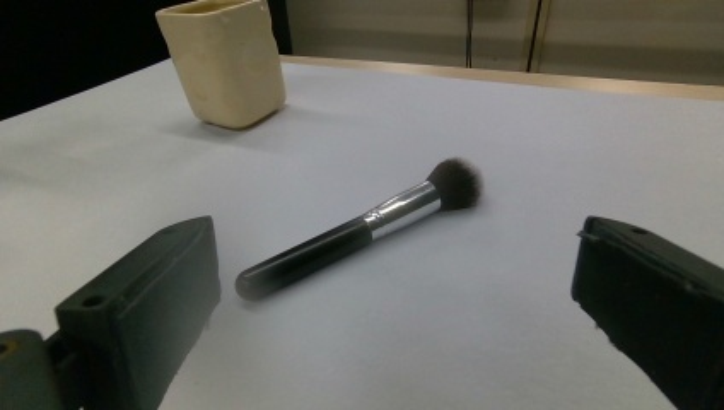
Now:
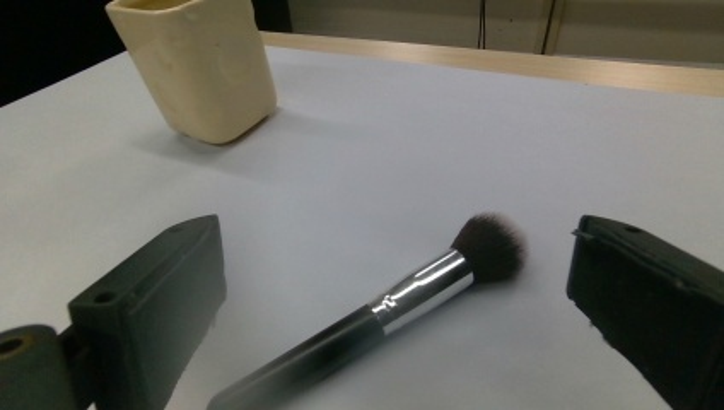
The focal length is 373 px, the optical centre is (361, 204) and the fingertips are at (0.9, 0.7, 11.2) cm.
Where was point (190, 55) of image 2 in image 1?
[221, 50]
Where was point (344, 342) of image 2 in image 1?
[342, 240]
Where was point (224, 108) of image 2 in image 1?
[244, 96]
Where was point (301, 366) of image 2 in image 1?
[308, 254]
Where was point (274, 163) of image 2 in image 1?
[283, 141]
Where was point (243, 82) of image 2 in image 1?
[261, 77]
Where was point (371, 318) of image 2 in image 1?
[363, 225]
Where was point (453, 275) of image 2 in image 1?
[426, 199]
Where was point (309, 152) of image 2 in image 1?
[313, 133]
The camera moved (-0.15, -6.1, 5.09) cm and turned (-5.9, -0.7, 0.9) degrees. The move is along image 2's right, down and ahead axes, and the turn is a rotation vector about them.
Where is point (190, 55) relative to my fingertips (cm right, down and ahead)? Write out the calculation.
In image 1: (221, 50)
Lens distortion: small
With the camera's turn undone = (221, 50) rotated by (5.9, 0.7, -0.9) degrees = (217, 6)
Parallax in y = 6 - 55 = -49 px
Pixels from centre = 6 - 204 = -198 px
Depth = (focal length * move down - pixels from centre * move ahead) / parallax = (373 * (-6.1) - (-198) * 5.09) / (-49) = (-2275.3 - (-1007.82)) / (-49) = -1267.48 / (-49) = 25.9 cm
Right of the camera = (x - centre x) * depth / focal length = (190 - 361) * 25.9 / 373 = -11.9 cm
Down from the camera = (y - centre y) * depth / focal length = (55 - 204) * 25.9 / 373 = -10.3 cm
From the fingertips = (right, down, depth) - fingertips = (-11.9, -10.3, 25.9) - (0.9, 0.7, 11.2) = (-12.8, -11.0, 14.7) cm
Would closing now pinch that exact spot? no
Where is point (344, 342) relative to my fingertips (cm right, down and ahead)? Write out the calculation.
In image 1: (342, 240)
Lens distortion: small
With the camera's turn undone = (342, 240) rotated by (5.9, 0.7, -0.9) degrees = (347, 202)
Parallax in y = 202 - 342 = -140 px
Pixels from centre = 202 - 204 = -2 px
Depth = (focal length * move down - pixels from centre * move ahead) / parallax = (373 * (-6.1) - (-2) * 5.09) / (-140) = (-2275.3 - (-10.18)) / (-140) = -2265.12 / (-140) = 16.2 cm
Right of the camera = (x - centre x) * depth / focal length = (344 - 361) * 16.2 / 373 = -0.7 cm
Down from the camera = (y - centre y) * depth / focal length = (342 - 204) * 16.2 / 373 = 6.0 cm
From the fingertips = (right, down, depth) - fingertips = (-0.7, 6.0, 16.2) - (0.9, 0.7, 11.2) = (-1.6, 5.3, 5.0) cm
Would closing now pinch that exact spot? no
